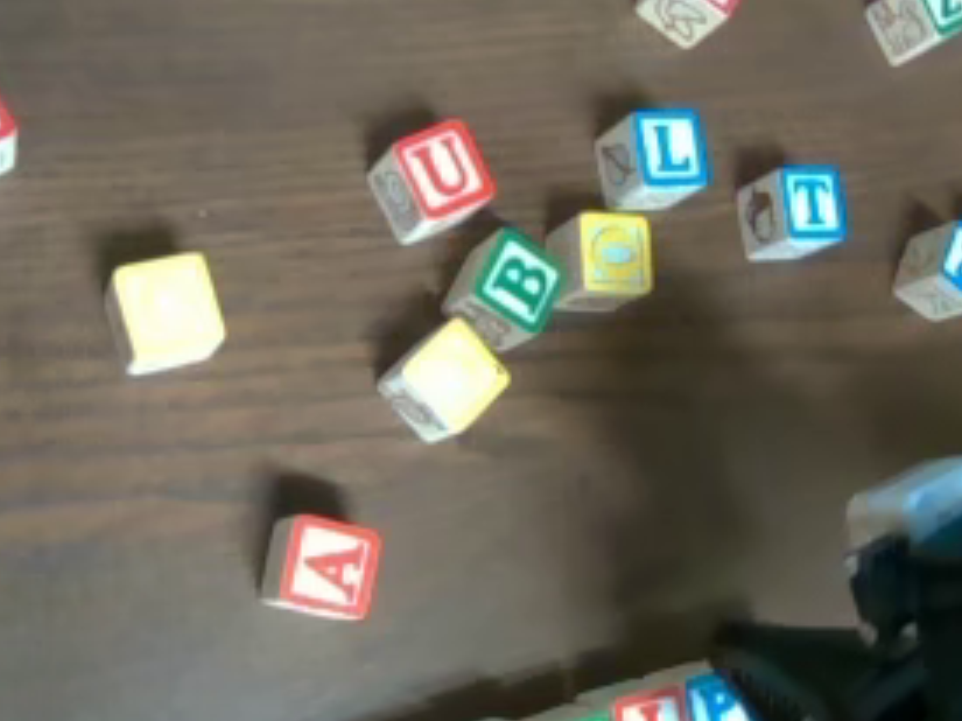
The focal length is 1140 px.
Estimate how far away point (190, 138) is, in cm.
40.1
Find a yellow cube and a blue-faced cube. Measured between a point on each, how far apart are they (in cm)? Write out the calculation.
Yellow cube: at (162, 309), depth ≈ 36.2 cm
Blue-faced cube: at (792, 215), depth ≈ 46.0 cm
Gap across the image ≈ 23.6 cm
Depth gap = 46.0 − 36.2 = 9.8 cm
Total distance = √(gap across the image² + depth gap²) = √(23.6² + 9.8²) = 25.6 cm
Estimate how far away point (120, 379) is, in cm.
38.6
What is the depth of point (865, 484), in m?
0.503
